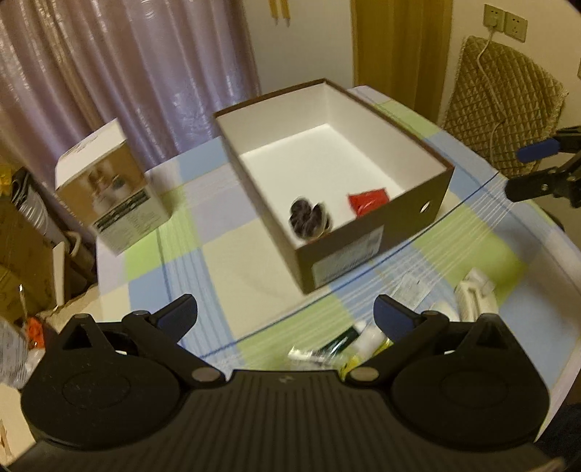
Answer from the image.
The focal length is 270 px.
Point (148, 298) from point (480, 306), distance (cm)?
46.6
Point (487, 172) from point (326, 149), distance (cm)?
34.7
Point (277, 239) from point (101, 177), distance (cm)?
27.4
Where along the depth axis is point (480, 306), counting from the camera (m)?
0.263
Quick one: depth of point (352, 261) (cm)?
33.4
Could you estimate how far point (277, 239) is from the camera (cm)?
34.2
